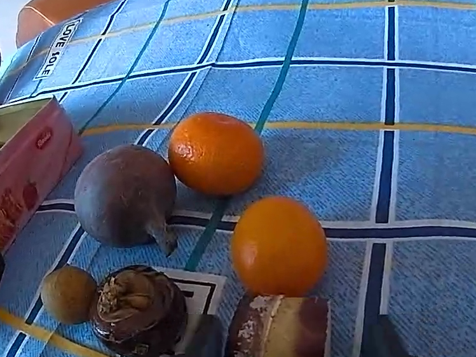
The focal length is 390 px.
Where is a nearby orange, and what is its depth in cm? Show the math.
Position in the image: (279, 245)
Endpoints: (230, 246), (327, 246)
Apparent span = 327 - 230 = 97 px
Actual span ≈ 3.6 cm
Distance from the camera = focal length · actual span / apparent span = 390 · 3.6 / 97 = 14.5 cm
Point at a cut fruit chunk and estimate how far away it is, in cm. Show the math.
Position in the image: (278, 345)
Endpoints: (227, 342), (327, 351)
Apparent span = √((327 - 227)² + (351 - 342)²) = 100 px
Actual span ≈ 2.8 cm
Distance from the camera = focal length · actual span / apparent span = 390 · 2.8 / 100 = 10.9 cm
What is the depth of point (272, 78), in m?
0.27
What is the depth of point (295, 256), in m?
0.13
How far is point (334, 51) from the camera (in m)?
0.28
